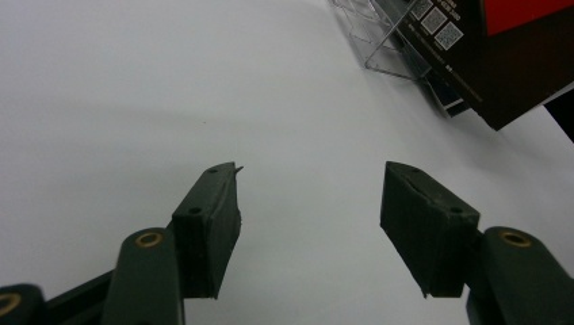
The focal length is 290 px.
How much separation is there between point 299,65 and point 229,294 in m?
0.17

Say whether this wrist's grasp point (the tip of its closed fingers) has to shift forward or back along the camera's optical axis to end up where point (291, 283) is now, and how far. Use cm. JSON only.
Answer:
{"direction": "forward", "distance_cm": 2.4}

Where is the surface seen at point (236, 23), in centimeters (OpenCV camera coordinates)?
(-3.9, -10.6, 22.3)

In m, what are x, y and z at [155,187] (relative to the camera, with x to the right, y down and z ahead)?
(-0.059, 0.011, 0.132)

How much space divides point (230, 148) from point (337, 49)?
16.9cm

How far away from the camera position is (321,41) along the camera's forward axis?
0.27 metres

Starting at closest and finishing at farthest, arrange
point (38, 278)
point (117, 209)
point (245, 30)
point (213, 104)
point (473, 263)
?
point (473, 263)
point (38, 278)
point (117, 209)
point (213, 104)
point (245, 30)

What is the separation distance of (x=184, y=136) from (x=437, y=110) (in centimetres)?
26.5

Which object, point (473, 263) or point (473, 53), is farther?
point (473, 53)

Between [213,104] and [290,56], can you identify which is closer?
[213,104]

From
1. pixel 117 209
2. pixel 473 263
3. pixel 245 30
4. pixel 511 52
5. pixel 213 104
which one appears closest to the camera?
pixel 473 263

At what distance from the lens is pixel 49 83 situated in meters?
0.13

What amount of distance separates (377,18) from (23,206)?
38.3 cm

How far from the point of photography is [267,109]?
0.628 ft

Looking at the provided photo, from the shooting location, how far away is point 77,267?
0.10 m

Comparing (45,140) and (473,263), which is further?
(45,140)

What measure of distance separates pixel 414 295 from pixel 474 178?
0.15 metres

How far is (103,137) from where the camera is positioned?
13.3cm

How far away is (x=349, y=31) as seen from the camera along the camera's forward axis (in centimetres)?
30.7

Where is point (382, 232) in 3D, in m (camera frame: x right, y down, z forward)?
(0.059, 0.043, 0.181)

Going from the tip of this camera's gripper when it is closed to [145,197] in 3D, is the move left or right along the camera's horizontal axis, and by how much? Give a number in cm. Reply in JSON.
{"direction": "left", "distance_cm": 7.1}

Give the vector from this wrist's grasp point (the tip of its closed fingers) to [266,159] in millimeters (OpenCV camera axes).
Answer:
(-22, -10, 56)

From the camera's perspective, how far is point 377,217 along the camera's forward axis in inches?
7.29

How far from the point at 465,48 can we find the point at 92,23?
0.29m

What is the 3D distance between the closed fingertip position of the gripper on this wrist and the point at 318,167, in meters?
0.07

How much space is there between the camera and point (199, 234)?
0.07 metres

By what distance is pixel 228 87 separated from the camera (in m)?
0.18
